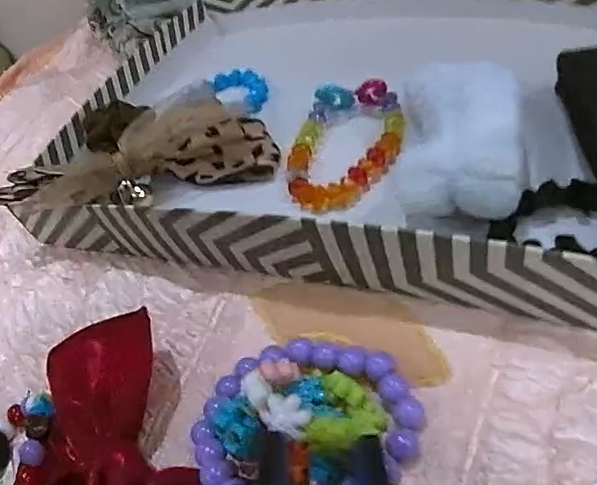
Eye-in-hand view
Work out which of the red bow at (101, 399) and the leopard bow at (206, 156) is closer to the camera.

The red bow, it seems.

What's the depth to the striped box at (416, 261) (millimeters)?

That's 143 millimeters.

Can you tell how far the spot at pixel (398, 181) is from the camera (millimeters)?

Maybe 163 millimeters.

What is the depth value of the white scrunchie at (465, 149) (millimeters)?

Roughly 150 millimeters.

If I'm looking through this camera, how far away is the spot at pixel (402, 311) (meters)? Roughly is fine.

Somewhere near 0.16 meters.

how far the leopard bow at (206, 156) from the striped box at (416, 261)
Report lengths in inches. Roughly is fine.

Approximately 5 inches.

